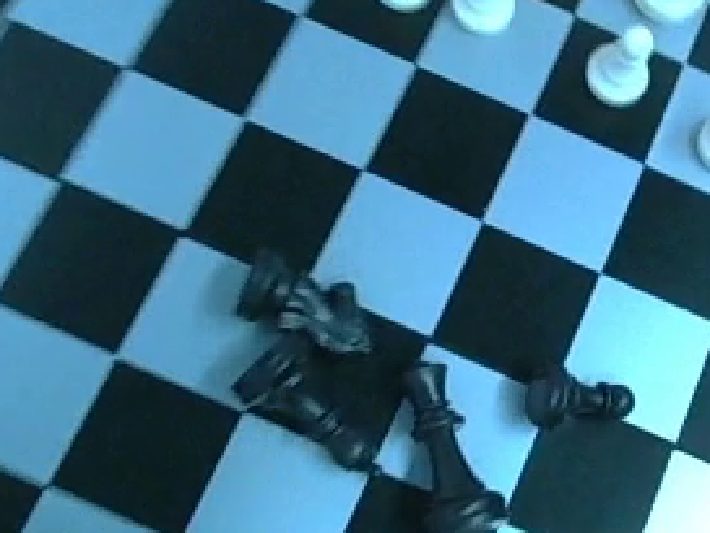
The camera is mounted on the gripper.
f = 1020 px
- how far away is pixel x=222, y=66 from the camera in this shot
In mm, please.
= 260
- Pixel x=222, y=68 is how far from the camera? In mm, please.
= 260
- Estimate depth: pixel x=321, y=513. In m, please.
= 0.227
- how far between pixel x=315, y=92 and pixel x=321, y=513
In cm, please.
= 10.2
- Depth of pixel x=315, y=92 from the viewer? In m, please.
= 0.258
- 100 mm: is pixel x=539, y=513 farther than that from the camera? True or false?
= True
